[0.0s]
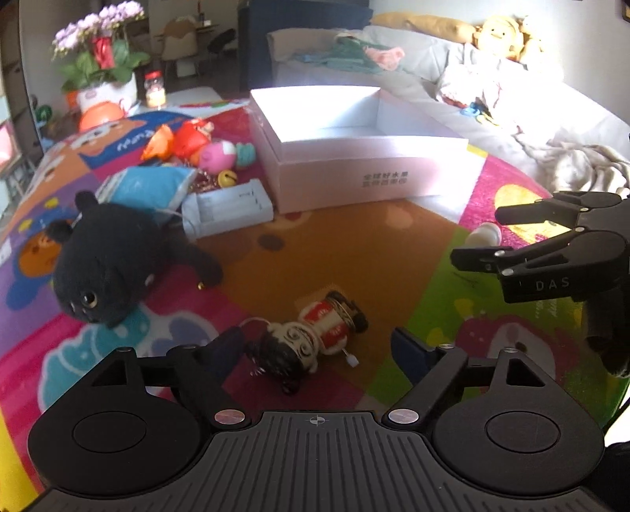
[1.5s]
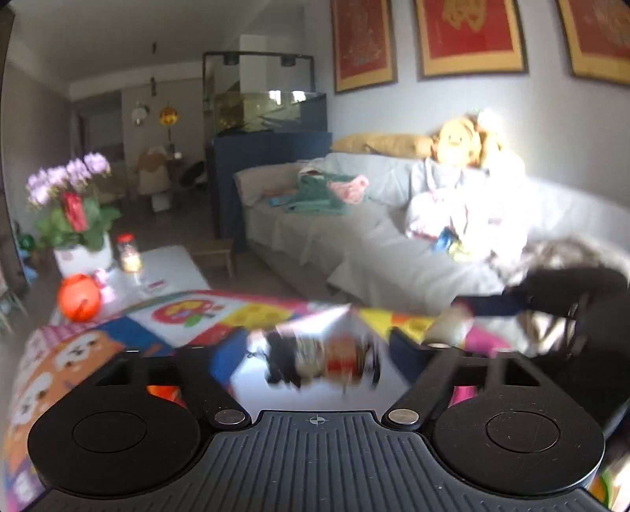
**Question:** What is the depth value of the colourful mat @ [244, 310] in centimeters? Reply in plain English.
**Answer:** Looks like 53.2 cm.

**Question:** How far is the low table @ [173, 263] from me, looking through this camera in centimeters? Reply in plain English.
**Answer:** 106.7 cm, roughly.

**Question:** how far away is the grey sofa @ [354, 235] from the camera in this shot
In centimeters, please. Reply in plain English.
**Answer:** Depth: 115.9 cm.

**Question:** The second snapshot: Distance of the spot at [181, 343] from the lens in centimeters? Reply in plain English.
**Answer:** Close to 43.0 cm.

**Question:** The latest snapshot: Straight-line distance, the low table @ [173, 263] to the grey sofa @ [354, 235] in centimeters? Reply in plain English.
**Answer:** Roughly 73.0 cm.

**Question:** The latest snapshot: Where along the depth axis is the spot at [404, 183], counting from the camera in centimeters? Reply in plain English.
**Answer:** Depth: 150.5 cm.

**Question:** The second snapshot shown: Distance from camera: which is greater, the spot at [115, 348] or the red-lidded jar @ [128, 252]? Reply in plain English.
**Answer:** the red-lidded jar @ [128, 252]

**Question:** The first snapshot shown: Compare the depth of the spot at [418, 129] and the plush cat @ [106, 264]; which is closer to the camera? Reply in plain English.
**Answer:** The plush cat @ [106, 264] is the nearer one.

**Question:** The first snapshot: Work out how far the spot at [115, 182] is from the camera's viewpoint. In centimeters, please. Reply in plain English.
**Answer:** Roughly 20.5 cm.

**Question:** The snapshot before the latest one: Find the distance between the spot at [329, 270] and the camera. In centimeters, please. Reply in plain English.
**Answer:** Roughly 21.3 cm from the viewpoint.

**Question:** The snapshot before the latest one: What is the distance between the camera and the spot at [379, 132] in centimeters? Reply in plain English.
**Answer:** Maybe 39.9 cm.

